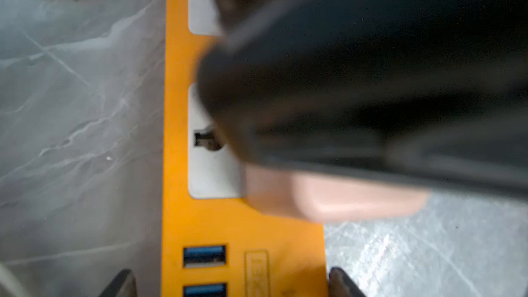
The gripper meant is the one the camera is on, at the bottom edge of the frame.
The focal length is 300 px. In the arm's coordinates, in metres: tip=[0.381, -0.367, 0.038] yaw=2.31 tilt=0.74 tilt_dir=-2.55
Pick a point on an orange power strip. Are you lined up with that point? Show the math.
Orange power strip: at (230, 232)
Going straight down, the gripper lands at: (232, 284)
Offset right in the image ~ -0.002 m
Offset up in the image ~ 0.015 m
Image right, in the arm's axes = (cos(yaw), sin(yaw)) = (cos(2.31), sin(2.31)) = (-0.674, 0.739)
Image up, in the arm's axes = (-sin(yaw), cos(yaw)) = (-0.739, -0.674)
Move = offset right * image right + offset up * image up = -0.002 * (-0.674, 0.739) + 0.015 * (-0.739, -0.674) = (-0.010, -0.012) m
New position = tip + move = (0.381, -0.367) + (-0.010, -0.012) = (0.371, -0.379) m
Distance to move = sqrt((-0.010)**2 + (-0.012)**2) = 0.016 m
Lined up (within 0.02 m)? 0.016 < 0.02, so yes
